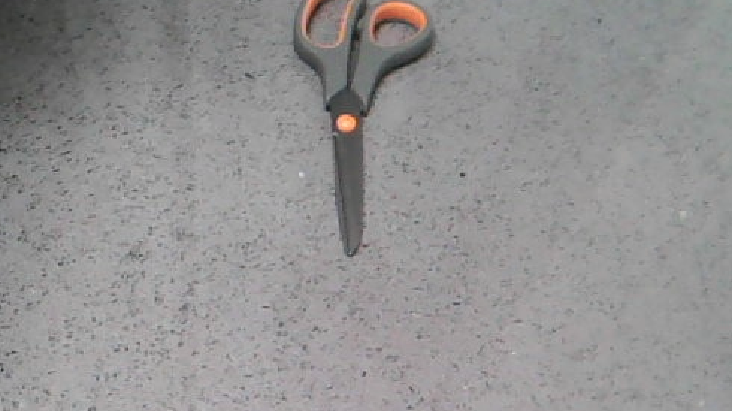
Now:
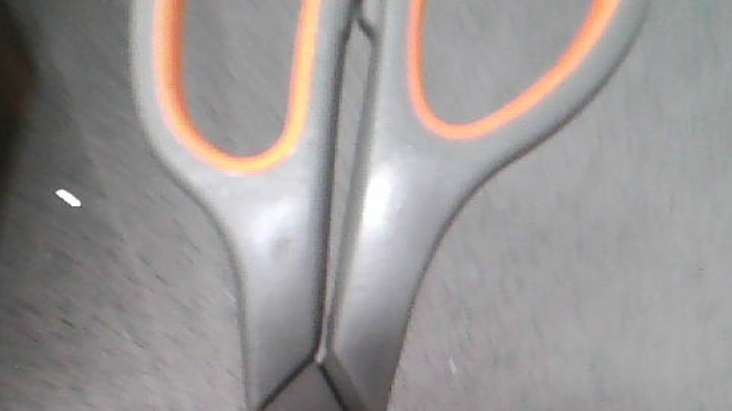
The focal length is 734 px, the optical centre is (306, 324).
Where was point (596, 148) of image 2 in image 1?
out of view
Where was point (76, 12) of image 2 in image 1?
out of view
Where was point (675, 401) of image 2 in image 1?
[589, 86]
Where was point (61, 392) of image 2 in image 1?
[43, 64]
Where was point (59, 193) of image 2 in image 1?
out of view
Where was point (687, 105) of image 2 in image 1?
out of view
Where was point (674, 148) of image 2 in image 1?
out of view
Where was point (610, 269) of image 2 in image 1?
[522, 7]
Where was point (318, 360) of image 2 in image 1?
moved
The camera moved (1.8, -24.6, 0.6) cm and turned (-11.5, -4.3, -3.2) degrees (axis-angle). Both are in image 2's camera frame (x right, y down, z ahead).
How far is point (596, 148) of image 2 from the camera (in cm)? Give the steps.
Match in image 1: out of view, so can't triangulate
Estimated depth ≈ 42.2 cm
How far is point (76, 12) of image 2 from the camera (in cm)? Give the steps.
Match in image 1: out of view, so can't triangulate
Estimated depth ≈ 42.3 cm
